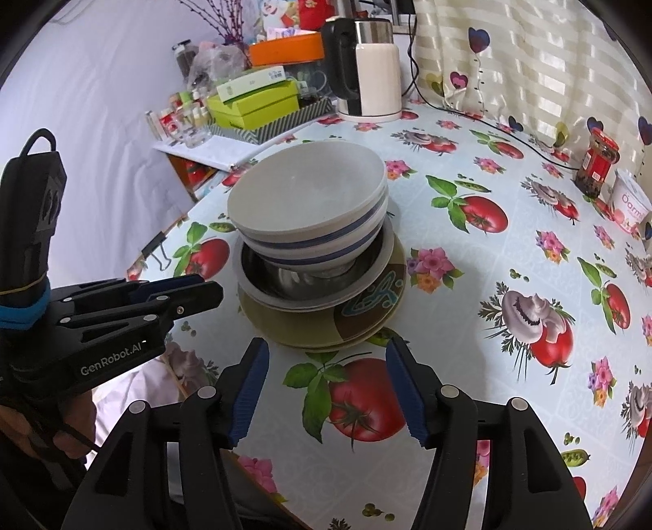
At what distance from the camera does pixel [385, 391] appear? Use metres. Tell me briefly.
0.177 meters or so.
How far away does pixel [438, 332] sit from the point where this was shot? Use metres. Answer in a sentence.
I'd say 0.196 meters.
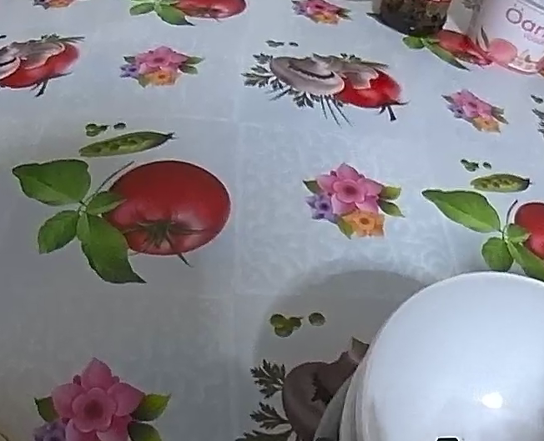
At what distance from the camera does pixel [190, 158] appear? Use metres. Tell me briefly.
0.299 meters or so.
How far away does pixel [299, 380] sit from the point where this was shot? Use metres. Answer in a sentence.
I'd say 0.217 meters.
